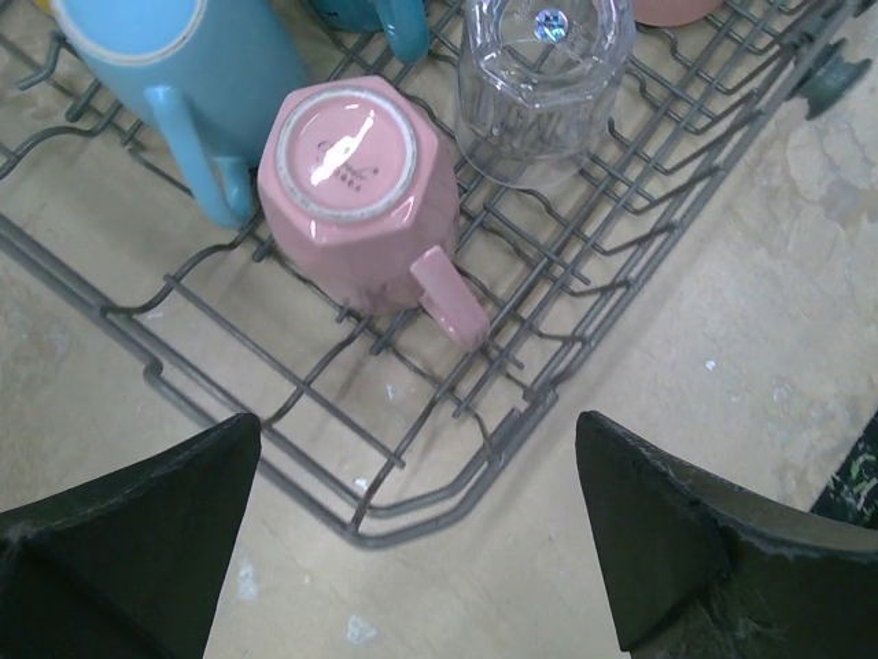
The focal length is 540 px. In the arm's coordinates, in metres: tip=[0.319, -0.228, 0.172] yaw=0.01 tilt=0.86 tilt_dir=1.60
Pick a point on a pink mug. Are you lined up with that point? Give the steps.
Pink mug: pixel (358, 186)
Spot straight below the gripper: (433, 387)
Gap right in the picture ≈ -0.021 m
Gap up in the picture ≈ 0.075 m
Picture right, in the arm's axes = (cos(yaw), sin(yaw)) = (cos(0.01), sin(0.01)) = (1.000, 0.010)
Picture up, in the arm's axes = (-sin(yaw), cos(yaw)) = (-0.010, 1.000)
Move = gap right × picture right + gap up × picture up = -0.021 × (1.000, 0.010) + 0.075 × (-0.010, 1.000) = (-0.022, 0.075) m
New position = tip + move = (0.319, -0.228) + (-0.022, 0.075) = (0.297, -0.153) m
Length of the move = √((-0.022)² + 0.075²) = 0.078 m
Lined up (within 0.02 m)? 0.078 ≥ 0.02, so no
